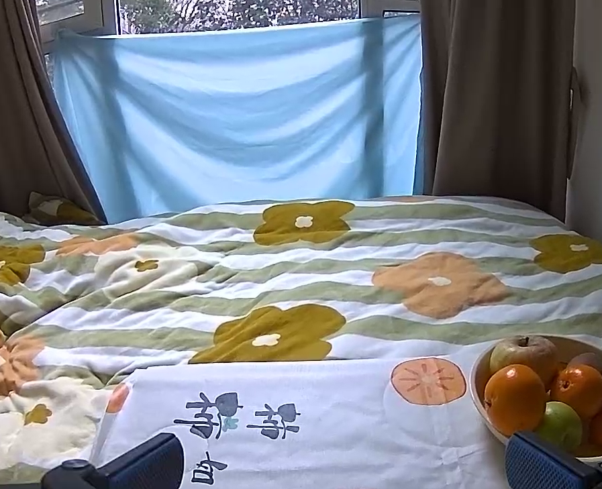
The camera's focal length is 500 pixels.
How far is the surface at (256, 267) from where the picture was taken (mm)? Answer: Estimated at 1201 mm.
From where this photo was taken, how far away is the surface at (267, 98) (mm)? Answer: The camera is 1688 mm from the surface at (267, 98).
When you look at this photo, can you tell me which of the two, the surface at (373, 207) or the surface at (96, 271), is positioned farther away from the camera that took it? Answer: I think the surface at (373, 207).
how much deeper in the frame is the surface at (470, 264) than the surface at (290, 355)
Give it in mm. Answer: The surface at (470, 264) is 278 mm farther back.
What's the depth of the surface at (194, 282) in this frame (mm)? Answer: Roughly 1158 mm.
